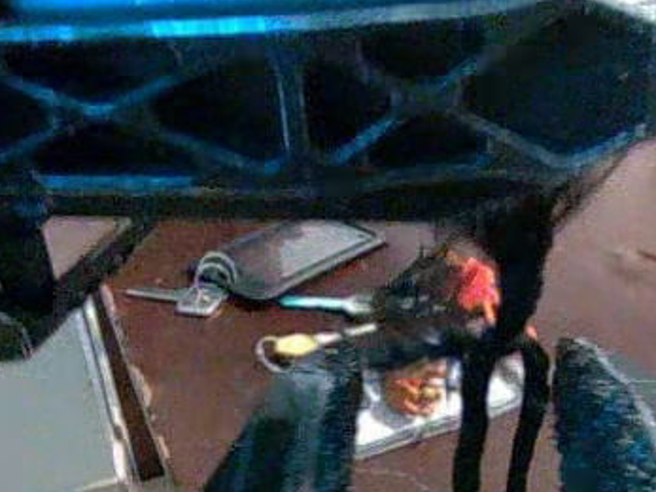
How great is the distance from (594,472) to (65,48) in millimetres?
72

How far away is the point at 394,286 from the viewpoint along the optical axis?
1.324 feet

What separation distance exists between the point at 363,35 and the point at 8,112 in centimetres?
3.9

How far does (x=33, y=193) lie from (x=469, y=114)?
0.048 metres

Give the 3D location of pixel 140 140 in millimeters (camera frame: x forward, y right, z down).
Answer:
(81, -19, -11)

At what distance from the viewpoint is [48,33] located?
3.04 inches

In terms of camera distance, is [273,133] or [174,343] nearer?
[273,133]

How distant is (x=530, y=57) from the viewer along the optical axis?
7.5cm

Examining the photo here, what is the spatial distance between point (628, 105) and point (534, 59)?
0.036 ft

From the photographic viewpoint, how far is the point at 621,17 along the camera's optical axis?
73 mm

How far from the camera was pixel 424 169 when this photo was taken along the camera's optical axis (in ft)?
0.261

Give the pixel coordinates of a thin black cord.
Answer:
(500, 400)

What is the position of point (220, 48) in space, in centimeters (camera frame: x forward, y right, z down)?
(7.4, -1.0, -1.9)

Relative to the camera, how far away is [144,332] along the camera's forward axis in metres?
0.393

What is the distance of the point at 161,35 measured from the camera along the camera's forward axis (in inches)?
2.95

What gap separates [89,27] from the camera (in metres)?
0.077

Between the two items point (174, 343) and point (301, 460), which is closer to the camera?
point (301, 460)
